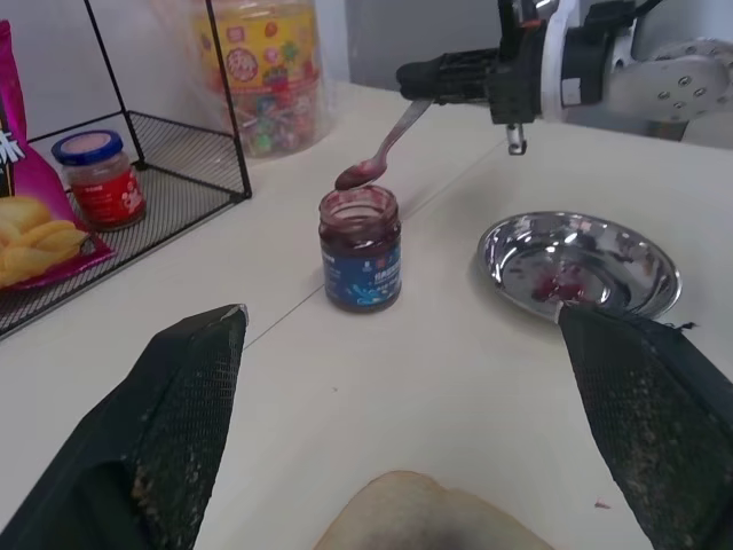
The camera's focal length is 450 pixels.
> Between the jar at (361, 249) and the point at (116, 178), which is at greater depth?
point at (116, 178)
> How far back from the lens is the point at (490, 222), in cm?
42.0
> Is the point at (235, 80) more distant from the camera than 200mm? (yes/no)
yes
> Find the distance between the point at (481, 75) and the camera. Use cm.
29.5
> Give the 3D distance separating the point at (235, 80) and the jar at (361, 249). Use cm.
32.8
